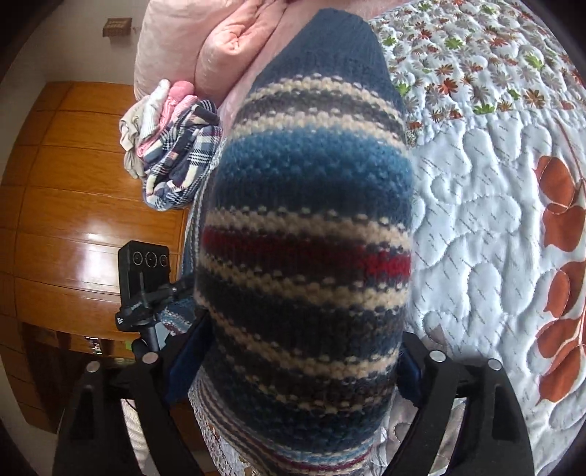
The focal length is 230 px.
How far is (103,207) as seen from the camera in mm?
1433

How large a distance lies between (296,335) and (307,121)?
0.07 metres

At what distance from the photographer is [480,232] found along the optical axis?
0.237 feet

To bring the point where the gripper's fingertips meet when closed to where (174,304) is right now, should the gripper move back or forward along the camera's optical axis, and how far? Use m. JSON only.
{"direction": "forward", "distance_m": 0.092}

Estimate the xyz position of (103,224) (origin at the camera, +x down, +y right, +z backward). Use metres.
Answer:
(-0.224, -1.680, -1.454)

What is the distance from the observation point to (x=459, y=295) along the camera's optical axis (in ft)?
0.26

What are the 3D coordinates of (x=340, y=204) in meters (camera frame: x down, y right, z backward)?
(-0.014, 0.015, -0.067)

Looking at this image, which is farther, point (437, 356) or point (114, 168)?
point (114, 168)

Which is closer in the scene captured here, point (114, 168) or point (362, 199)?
point (362, 199)

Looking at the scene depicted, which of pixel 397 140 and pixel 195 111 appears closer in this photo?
pixel 397 140

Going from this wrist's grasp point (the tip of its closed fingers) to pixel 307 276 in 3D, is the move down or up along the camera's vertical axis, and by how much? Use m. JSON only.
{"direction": "up", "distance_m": 0.028}

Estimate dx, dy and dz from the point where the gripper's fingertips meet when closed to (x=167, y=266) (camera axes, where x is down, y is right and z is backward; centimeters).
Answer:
(-1.3, -18.5, -16.3)

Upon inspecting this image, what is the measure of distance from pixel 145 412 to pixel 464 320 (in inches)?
4.92

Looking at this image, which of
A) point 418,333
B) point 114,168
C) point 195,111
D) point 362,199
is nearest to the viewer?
point 362,199

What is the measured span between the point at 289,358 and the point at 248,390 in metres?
0.03

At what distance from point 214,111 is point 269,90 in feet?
1.94

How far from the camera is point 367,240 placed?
67 millimetres

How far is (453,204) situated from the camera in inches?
3.31

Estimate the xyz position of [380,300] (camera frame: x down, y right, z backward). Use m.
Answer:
(0.016, 0.028, -0.068)

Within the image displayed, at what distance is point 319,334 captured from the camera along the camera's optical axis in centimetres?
6.8

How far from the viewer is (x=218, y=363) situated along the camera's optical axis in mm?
94

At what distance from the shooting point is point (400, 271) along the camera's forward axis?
0.234 feet

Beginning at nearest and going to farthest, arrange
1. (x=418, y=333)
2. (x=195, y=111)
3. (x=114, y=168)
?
(x=418, y=333), (x=195, y=111), (x=114, y=168)

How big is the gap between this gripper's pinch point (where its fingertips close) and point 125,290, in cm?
24.7

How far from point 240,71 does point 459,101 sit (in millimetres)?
599

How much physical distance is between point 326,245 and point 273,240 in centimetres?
1.8

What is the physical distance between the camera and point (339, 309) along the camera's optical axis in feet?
0.22
